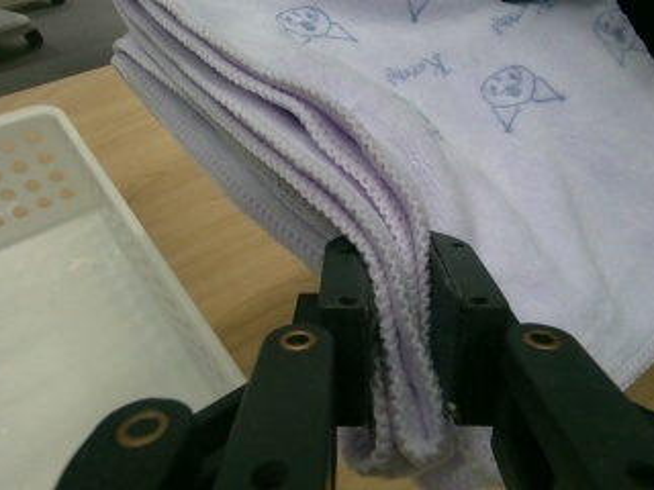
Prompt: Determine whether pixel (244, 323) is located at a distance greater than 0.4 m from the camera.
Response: Nope.

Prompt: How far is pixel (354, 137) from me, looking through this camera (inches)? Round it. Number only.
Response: 4

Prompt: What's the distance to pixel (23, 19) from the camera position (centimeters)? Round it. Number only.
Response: 155

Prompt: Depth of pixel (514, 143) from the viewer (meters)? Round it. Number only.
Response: 0.15

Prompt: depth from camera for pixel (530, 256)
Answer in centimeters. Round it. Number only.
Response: 12

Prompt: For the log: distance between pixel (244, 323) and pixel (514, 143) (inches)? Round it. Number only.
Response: 8

